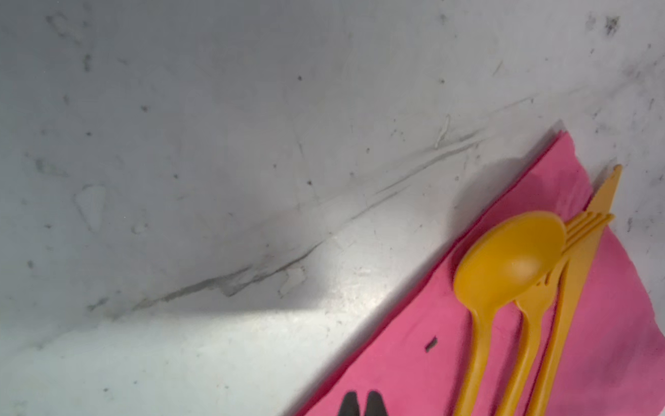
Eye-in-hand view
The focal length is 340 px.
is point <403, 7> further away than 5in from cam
no
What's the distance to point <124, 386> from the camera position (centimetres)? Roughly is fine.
11cm
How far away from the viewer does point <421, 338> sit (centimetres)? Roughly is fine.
13cm
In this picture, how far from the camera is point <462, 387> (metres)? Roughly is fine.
0.14m
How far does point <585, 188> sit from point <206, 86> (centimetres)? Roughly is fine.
14cm
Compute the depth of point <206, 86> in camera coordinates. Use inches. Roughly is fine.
4in
